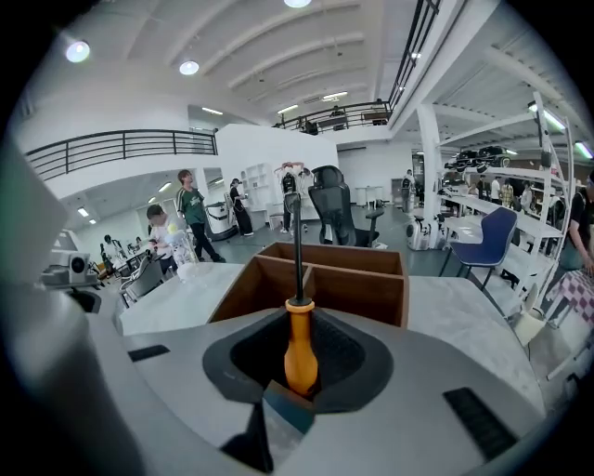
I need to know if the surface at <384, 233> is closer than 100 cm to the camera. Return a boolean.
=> False
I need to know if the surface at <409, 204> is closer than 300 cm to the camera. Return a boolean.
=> False
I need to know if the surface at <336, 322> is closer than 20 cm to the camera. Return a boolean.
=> True
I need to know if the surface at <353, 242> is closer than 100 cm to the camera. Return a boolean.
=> False
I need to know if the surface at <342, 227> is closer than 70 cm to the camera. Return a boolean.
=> False
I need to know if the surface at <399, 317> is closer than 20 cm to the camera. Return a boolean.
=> True
